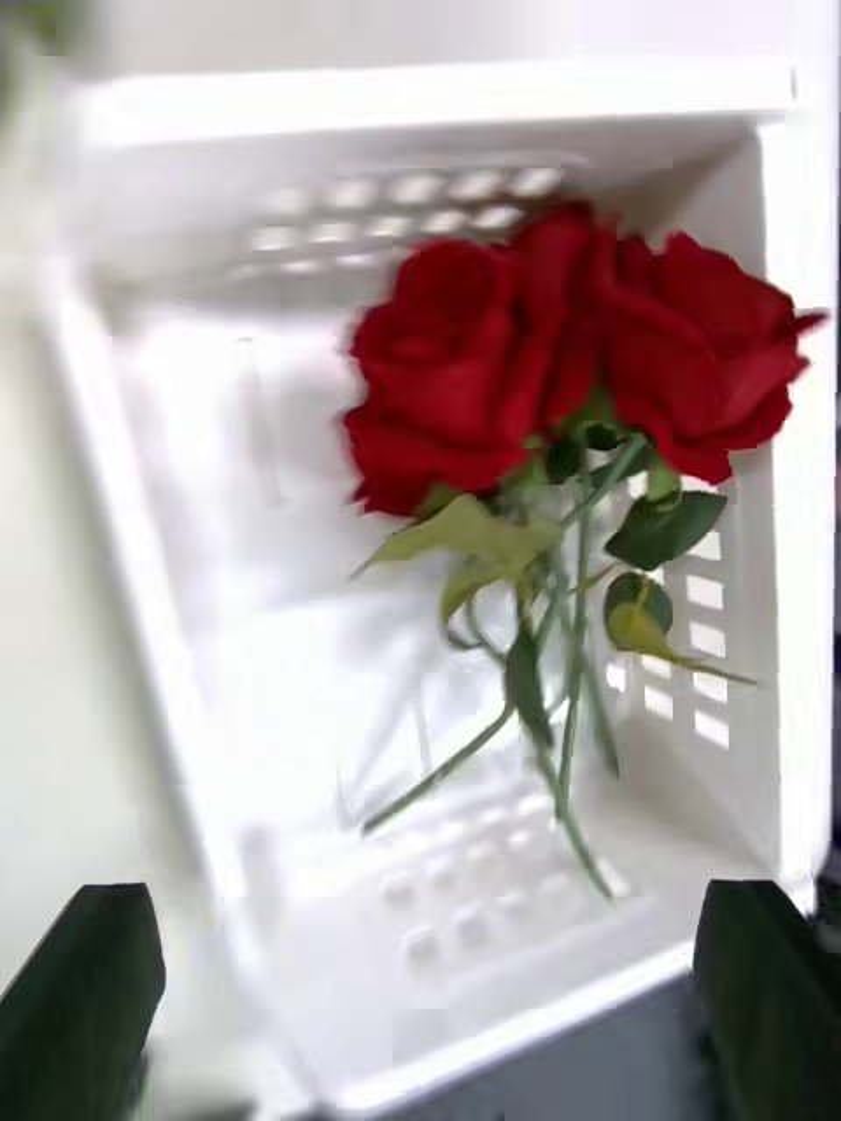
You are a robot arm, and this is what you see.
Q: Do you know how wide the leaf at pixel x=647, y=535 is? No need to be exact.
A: about 28 millimetres
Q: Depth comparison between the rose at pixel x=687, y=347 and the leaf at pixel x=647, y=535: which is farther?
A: the leaf
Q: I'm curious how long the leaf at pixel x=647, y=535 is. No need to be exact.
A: about 40 millimetres
